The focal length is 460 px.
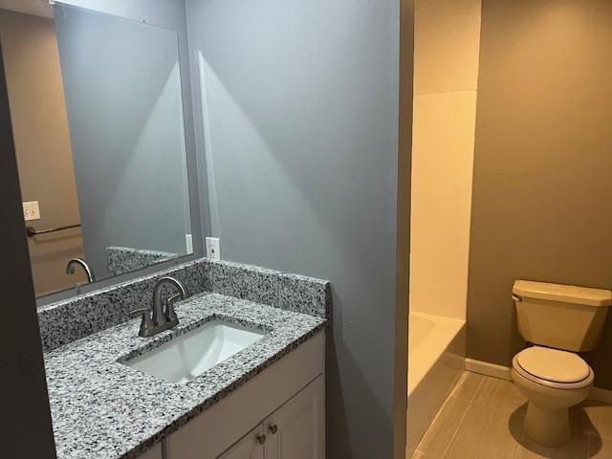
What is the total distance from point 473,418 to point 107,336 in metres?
2.00

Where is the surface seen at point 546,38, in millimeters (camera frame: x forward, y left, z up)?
(2490, -1302, 1033)

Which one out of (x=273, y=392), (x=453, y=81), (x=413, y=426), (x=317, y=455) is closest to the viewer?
(x=273, y=392)

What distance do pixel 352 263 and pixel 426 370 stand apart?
1.05m

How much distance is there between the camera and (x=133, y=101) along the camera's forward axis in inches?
69.7

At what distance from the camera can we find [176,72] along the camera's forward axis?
6.06 feet

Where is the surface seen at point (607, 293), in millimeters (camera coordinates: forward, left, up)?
(2490, -1634, -344)

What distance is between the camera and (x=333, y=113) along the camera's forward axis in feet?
5.17

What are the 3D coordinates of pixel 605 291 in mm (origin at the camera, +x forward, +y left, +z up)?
(2512, -1637, -337)

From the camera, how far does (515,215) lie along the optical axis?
2.72 meters

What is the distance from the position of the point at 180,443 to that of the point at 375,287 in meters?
0.80

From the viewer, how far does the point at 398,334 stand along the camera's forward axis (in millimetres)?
1644

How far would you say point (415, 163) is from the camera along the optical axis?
298 centimetres

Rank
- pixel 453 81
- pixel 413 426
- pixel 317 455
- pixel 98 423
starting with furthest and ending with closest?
1. pixel 453 81
2. pixel 413 426
3. pixel 317 455
4. pixel 98 423

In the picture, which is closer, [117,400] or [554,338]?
[117,400]

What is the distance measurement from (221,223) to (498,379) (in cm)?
213

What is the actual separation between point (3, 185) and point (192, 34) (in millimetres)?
1508

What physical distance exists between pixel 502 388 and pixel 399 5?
238cm

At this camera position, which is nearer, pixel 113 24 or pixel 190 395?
pixel 190 395

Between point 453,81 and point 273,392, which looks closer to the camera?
point 273,392

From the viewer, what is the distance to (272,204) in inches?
69.4

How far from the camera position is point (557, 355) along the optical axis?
2385 millimetres

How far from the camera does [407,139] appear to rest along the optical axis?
1.54m
